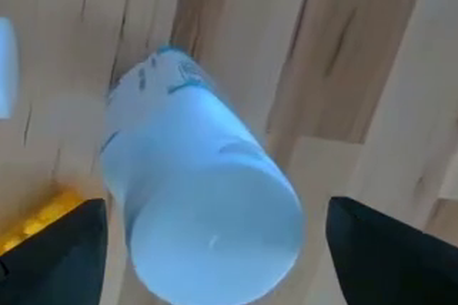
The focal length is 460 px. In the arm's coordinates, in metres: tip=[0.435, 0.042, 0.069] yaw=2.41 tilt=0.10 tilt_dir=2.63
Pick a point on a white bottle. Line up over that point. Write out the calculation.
White bottle: at (200, 215)
Going straight down, the gripper lands at: (224, 216)
Error right in the picture ≈ -0.007 m
Error up in the picture ≈ 0.008 m
Picture right, in the arm's axes = (cos(yaw), sin(yaw)) = (cos(2.41), sin(2.41)) = (-0.744, 0.668)
Picture up, in the arm's axes = (-sin(yaw), cos(yaw)) = (-0.668, -0.744)
Move = error right × picture right + error up × picture up = -0.007 × (-0.744, 0.668) + 0.008 × (-0.668, -0.744) = (0.000, -0.011) m
New position = tip + move = (0.435, 0.042) + (0.000, -0.011) = (0.435, 0.031) m
Length of the move = √(0.000² + (-0.011)²) = 0.011 m
Already lined up (within 0.02 m)? 0.011 < 0.02, so yes
